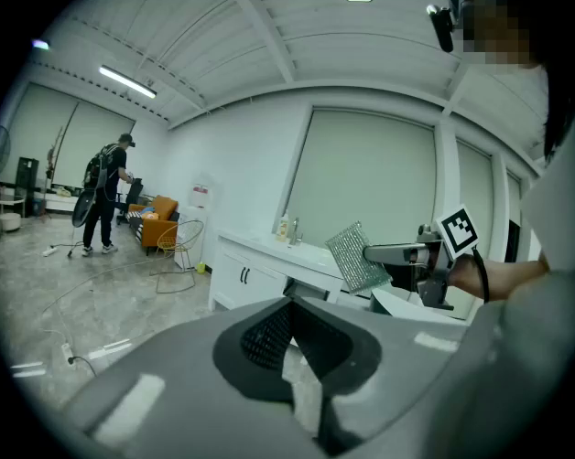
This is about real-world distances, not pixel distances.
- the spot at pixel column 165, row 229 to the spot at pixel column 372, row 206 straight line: 2.62 meters.
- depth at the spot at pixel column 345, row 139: 1.28 meters.
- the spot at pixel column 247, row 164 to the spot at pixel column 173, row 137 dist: 3.18 meters.
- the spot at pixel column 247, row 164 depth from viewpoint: 1.58 meters.
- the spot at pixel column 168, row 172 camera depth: 2.45 meters.
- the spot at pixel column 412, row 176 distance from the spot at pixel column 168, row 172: 4.25 meters.
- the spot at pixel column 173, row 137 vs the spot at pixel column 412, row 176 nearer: The spot at pixel column 412, row 176.
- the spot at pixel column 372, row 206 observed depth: 1.17 meters.
